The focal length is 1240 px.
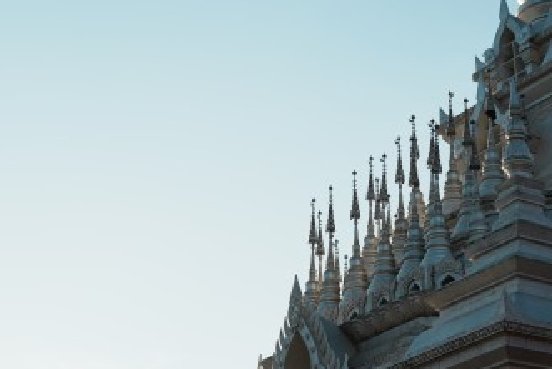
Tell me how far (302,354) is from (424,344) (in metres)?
24.0

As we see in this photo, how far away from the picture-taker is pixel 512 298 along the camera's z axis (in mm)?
14972

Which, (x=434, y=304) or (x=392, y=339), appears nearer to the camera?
(x=434, y=304)

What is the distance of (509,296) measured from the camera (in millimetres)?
14833

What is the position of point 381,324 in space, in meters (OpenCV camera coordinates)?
(3.33, 4.42, 39.25)

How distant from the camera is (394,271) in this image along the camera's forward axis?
41.9m

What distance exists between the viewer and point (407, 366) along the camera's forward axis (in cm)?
1463

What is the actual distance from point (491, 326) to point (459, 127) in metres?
35.5

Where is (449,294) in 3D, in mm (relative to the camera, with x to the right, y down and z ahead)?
(2314, 1467, 16485)

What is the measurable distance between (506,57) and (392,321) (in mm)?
12853

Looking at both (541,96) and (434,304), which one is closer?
(434,304)

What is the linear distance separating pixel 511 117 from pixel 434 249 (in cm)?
2079

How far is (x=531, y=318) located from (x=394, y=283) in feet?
86.2

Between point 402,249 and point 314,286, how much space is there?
16.4 ft

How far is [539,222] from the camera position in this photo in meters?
16.0

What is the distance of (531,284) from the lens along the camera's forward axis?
15338 mm

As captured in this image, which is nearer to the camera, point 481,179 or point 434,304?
point 434,304

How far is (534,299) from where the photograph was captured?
15.1 metres

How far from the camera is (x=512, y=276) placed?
1541 cm

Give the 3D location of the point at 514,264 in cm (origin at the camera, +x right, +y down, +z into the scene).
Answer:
(298, 100, 1539)

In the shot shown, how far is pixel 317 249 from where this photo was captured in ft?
155
